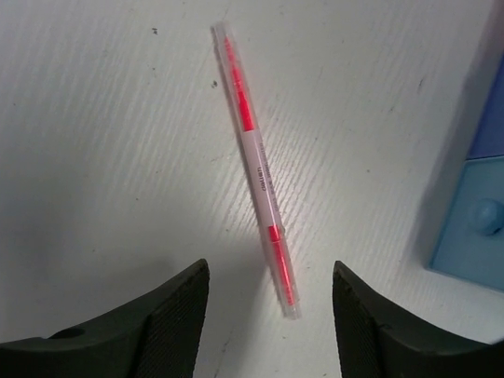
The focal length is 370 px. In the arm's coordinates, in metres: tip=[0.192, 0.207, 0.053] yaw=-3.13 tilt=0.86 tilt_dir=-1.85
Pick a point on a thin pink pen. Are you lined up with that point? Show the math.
Thin pink pen: pixel (255, 167)
Where the gripper would land if it went straight down: (245, 255)
Offset right in the picture: about 0.004 m
Offset up in the picture: about 0.044 m
Picture right, in the arm's axes = (cos(yaw), sin(yaw)) = (cos(-3.13), sin(-3.13)) = (-1.000, -0.012)
Picture up, in the arm's axes = (-sin(yaw), cos(yaw)) = (0.012, -1.000)
Move = offset right * picture right + offset up * picture up = 0.004 * (-1.000, -0.012) + 0.044 * (0.012, -1.000) = (-0.003, -0.044) m
New position = tip + move = (0.192, 0.207) + (-0.003, -0.044) = (0.189, 0.163) m
Distance to move = sqrt((-0.003)^2 + (-0.044)^2) = 0.044 m
Lined up (within 0.02 m)? 0.044 >= 0.02, so no
